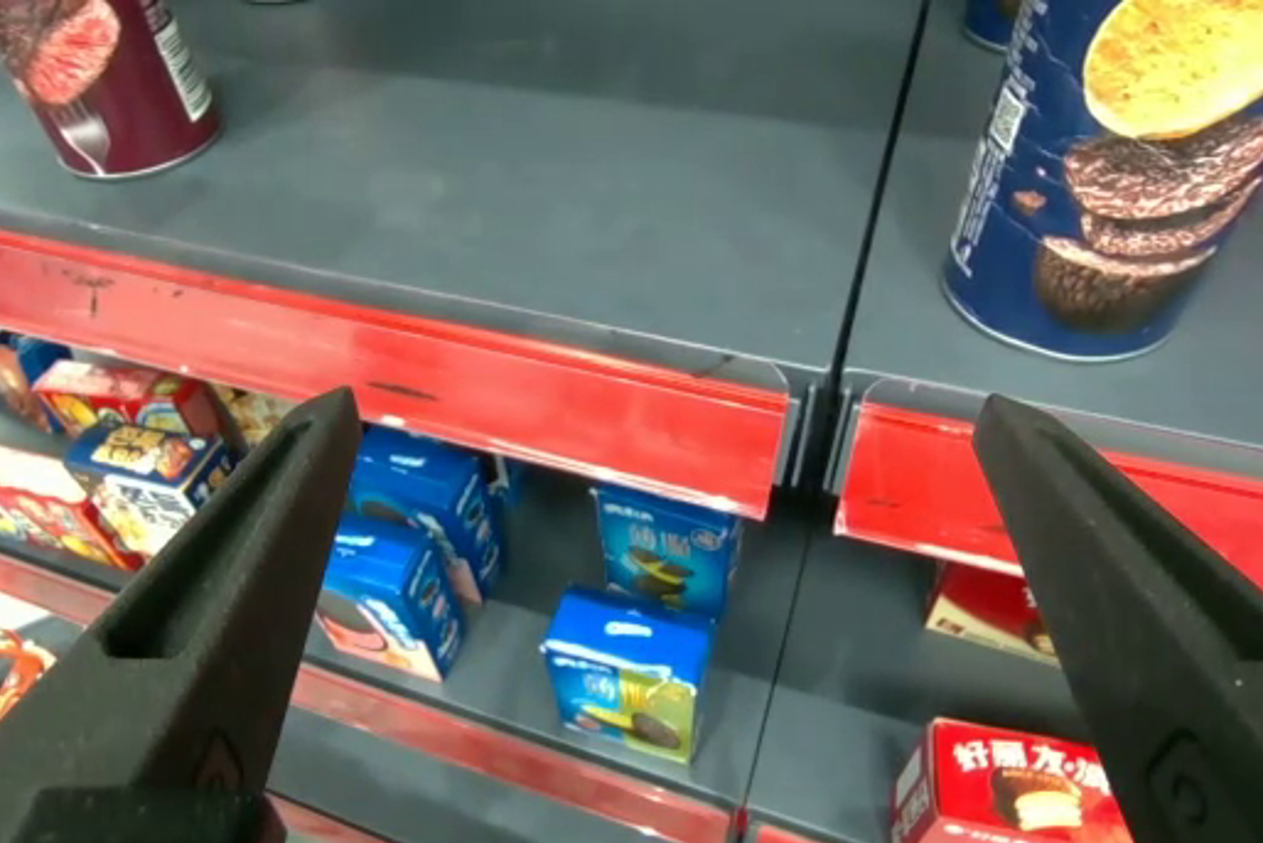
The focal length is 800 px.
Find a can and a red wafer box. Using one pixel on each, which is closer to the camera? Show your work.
Can: at (1156, 97), depth ≈ 17.0 cm
Red wafer box: at (92, 394), depth ≈ 70.7 cm
Depths: 17.0 < 70.7
Closer to the camera: can
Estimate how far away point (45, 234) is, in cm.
31.5
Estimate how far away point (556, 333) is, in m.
0.257
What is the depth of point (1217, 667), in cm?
7.5
